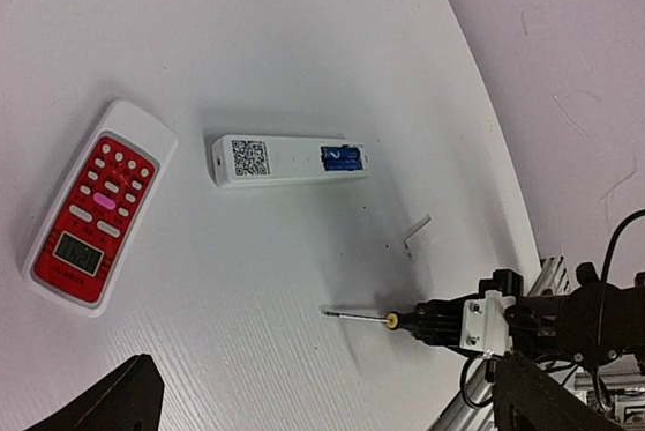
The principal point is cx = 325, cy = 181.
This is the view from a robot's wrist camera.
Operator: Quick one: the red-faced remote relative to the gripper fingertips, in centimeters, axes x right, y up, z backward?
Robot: (-13.1, 3.9, -11.1)
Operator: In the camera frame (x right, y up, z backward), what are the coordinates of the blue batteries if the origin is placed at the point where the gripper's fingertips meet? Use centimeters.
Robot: (1.4, 7.4, -24.8)
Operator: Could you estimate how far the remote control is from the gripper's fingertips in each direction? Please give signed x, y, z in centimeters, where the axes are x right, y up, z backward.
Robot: (-2.8, 7.1, -20.9)
